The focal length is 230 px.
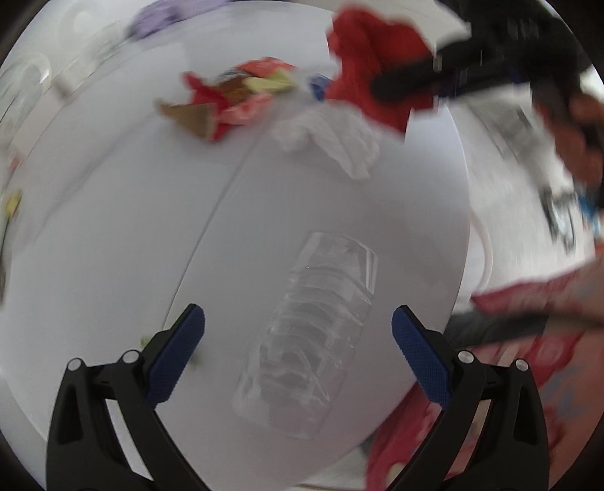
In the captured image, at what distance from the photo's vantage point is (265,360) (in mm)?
166

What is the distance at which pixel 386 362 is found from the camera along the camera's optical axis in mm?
166

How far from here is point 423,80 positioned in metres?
0.081

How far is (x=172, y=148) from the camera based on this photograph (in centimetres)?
22.1

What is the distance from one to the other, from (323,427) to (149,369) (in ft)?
0.516

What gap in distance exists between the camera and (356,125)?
0.766 ft

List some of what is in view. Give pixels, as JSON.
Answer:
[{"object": "crushed clear plastic bottle", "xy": [309, 332]}]

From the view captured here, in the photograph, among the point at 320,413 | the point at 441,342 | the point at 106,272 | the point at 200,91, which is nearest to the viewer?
the point at 441,342

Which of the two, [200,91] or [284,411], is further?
[200,91]

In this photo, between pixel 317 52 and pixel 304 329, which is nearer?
pixel 304 329

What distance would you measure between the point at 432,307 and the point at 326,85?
259mm

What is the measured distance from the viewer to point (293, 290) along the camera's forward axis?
7.15 inches

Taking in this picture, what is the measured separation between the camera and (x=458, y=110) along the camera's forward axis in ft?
4.414

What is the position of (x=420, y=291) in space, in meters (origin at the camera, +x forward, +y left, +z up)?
(0.183, -0.109, -0.039)

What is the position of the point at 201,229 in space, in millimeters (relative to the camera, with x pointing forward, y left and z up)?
(194, 85, 16)

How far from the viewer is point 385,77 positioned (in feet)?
0.296

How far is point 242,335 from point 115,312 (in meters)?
0.135

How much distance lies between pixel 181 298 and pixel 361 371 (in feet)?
0.529
